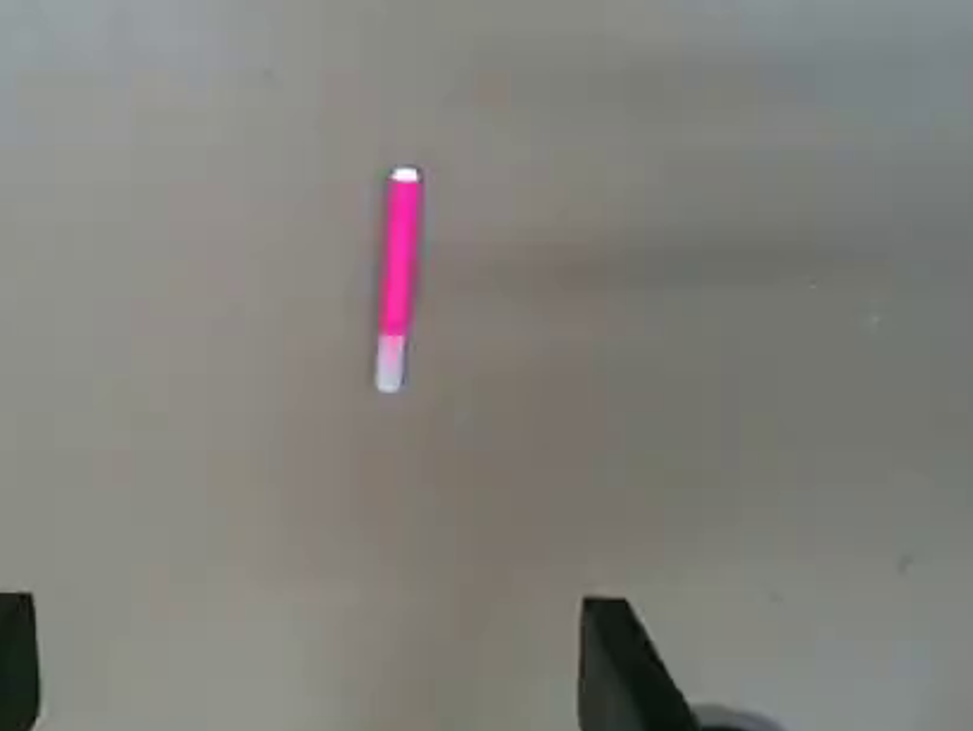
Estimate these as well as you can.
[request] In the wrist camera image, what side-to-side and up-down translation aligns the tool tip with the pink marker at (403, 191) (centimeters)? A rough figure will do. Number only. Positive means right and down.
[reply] [2, -7]
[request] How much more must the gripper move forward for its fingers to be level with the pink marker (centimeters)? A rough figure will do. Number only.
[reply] 38
